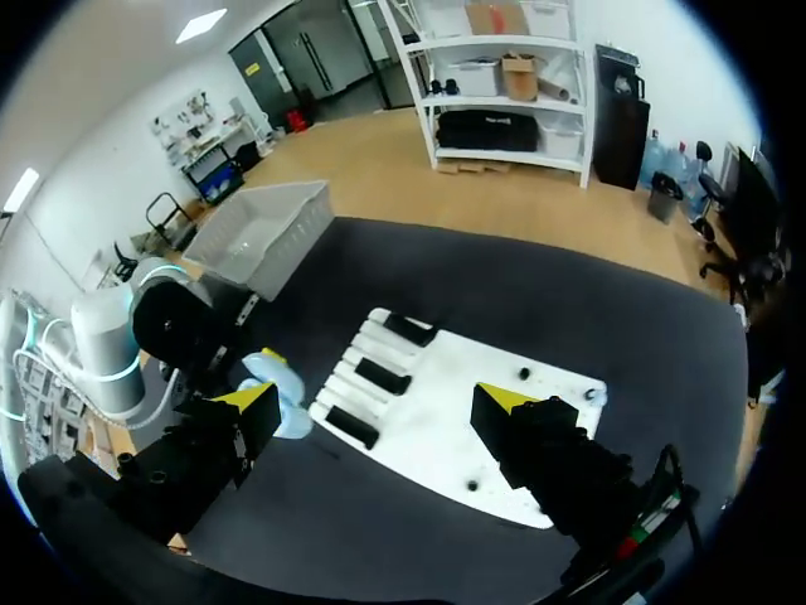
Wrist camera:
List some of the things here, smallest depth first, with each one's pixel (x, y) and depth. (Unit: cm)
- white plastic board: [428, 437]; 23.3 cm
- white storage box: [257, 238]; 56.6 cm
- white metal shelf: [543, 102]; 102.9 cm
- white storage box: [561, 134]; 118.0 cm
- white metal shelf: [538, 158]; 138.8 cm
- black bag: [469, 129]; 151.4 cm

